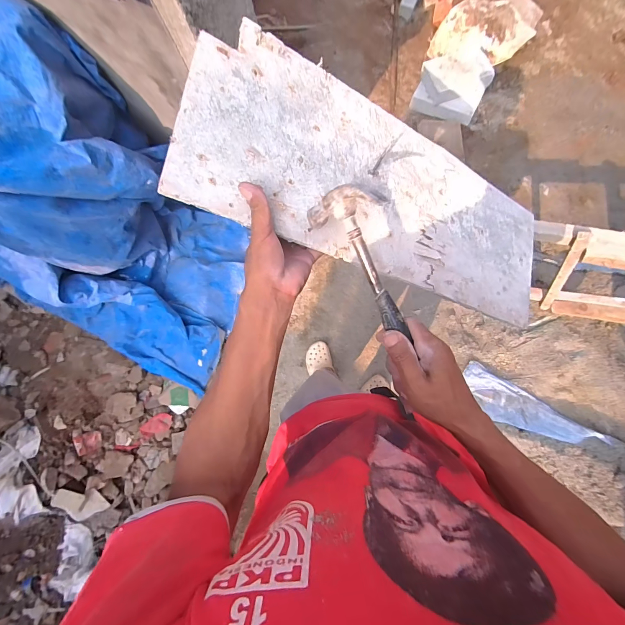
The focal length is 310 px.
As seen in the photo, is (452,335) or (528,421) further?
(452,335)

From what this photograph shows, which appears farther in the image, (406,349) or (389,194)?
(389,194)

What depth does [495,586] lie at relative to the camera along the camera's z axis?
17.9 cm

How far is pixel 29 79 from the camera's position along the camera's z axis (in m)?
0.60

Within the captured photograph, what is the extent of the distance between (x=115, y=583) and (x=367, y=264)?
1.080 ft

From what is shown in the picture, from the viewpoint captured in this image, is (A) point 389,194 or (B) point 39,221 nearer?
(A) point 389,194

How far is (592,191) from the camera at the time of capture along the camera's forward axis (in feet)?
4.51

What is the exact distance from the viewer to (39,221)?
78.8 centimetres

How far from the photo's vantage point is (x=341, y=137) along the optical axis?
428 mm

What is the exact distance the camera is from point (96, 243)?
969 millimetres

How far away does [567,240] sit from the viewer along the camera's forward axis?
0.84 metres

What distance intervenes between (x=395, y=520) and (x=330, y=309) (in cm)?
119.6

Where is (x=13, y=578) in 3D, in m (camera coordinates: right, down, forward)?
(-0.978, 0.870, 1.029)

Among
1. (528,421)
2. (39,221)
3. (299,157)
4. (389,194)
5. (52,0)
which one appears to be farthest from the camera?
(528,421)

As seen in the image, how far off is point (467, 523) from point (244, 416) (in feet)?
0.73

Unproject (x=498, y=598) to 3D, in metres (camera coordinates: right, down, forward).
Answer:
(0.102, 0.156, 0.172)

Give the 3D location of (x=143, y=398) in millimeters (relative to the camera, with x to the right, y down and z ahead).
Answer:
(-708, 358, 1317)

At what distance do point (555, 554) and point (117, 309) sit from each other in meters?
1.43

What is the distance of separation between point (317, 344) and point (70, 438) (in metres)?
1.03

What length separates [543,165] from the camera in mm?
1506

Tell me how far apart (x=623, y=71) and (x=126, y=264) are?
247.1cm

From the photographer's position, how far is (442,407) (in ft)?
1.08

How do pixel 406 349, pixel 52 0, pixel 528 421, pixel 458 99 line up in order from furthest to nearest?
pixel 458 99
pixel 528 421
pixel 52 0
pixel 406 349
